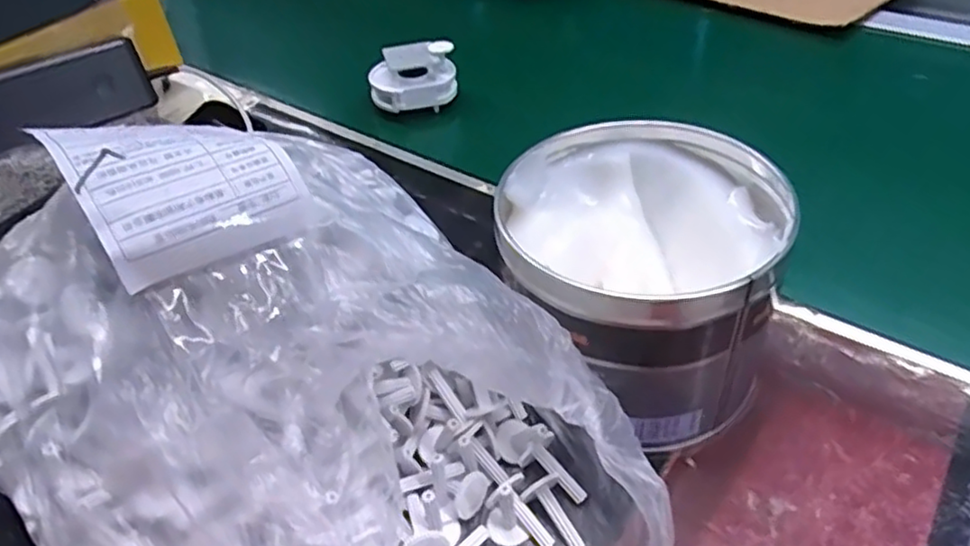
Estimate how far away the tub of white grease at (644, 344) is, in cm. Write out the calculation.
Edges: (650, 119), (650, 455)
Real span ≈ 16.2 cm
Span in the image = 455 - 119 = 336 px
Focal length ≈ 690 px
Distance from the camera = focal length * real span / span in the image = 690 * 16.2 / 336 = 33.3 cm
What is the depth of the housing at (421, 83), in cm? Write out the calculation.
Edges: (367, 76), (456, 76)
Real span ≈ 7.3 cm
Span in the image = 456 - 367 = 89 px
Distance from the camera = focal length * real span / span in the image = 690 * 7.3 / 89 = 56.6 cm
